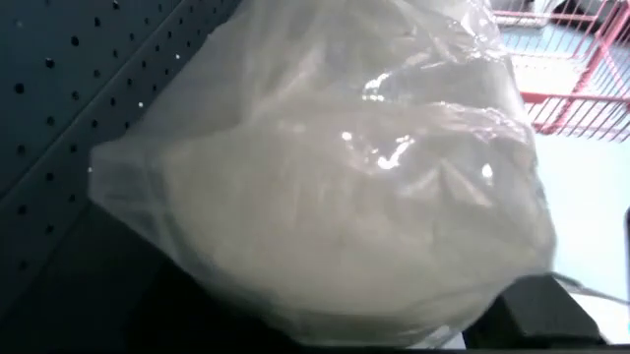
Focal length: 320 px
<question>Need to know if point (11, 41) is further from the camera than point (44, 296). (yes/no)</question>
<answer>no</answer>
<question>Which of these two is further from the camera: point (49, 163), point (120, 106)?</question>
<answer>point (120, 106)</answer>
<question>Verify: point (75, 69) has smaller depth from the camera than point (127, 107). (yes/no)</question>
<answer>yes</answer>
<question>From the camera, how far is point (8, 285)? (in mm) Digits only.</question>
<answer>207</answer>
